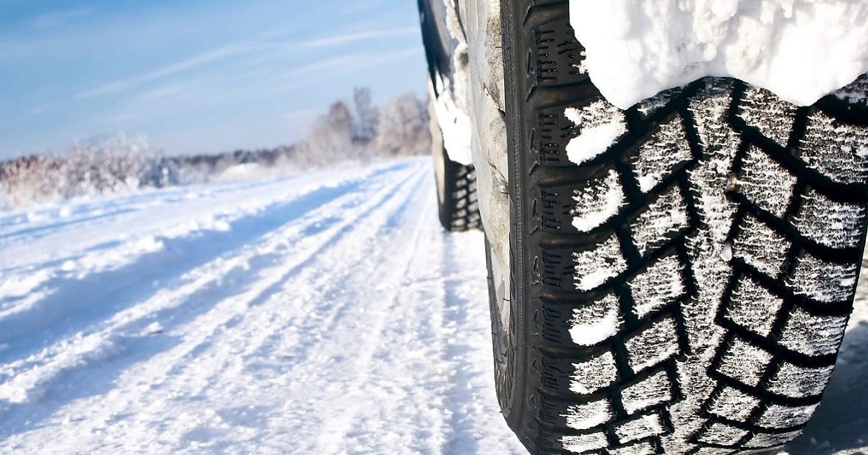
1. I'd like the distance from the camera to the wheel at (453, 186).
About 245.8 cm
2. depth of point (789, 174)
About 92.1 cm
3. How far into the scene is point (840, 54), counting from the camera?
About 89.1 cm
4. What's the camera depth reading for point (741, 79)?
About 90.9 cm
